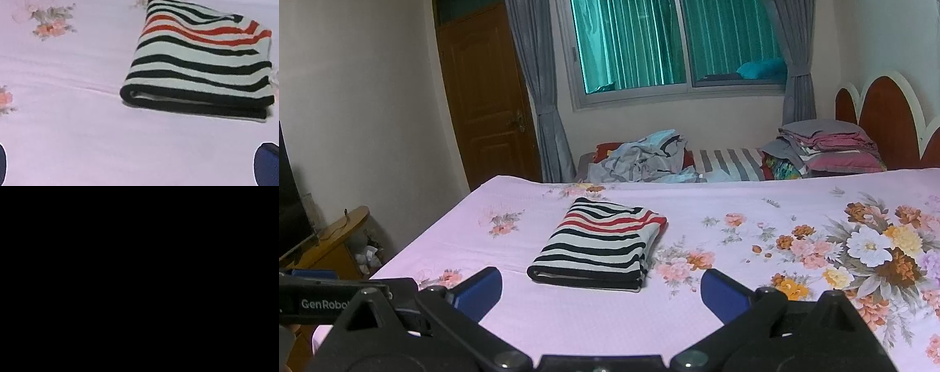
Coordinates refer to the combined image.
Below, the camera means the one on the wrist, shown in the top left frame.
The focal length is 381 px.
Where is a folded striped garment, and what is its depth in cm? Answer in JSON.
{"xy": [201, 59], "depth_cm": 61.6}
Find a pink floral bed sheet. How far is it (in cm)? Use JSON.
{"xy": [82, 120], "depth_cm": 55.1}
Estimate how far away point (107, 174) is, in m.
0.47
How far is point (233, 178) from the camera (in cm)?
46.2
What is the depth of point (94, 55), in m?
0.69
